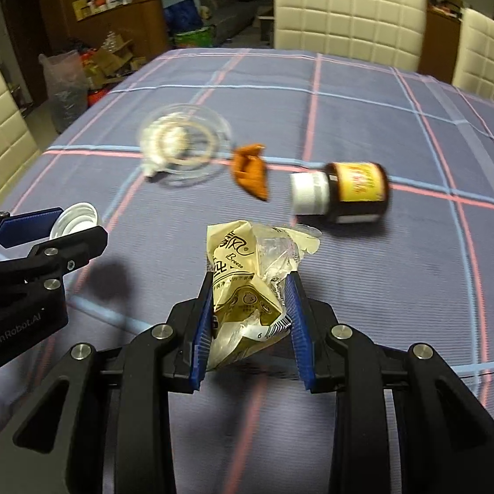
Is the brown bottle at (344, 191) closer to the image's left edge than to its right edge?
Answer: No.
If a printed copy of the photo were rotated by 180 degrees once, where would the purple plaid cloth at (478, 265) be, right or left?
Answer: Left.
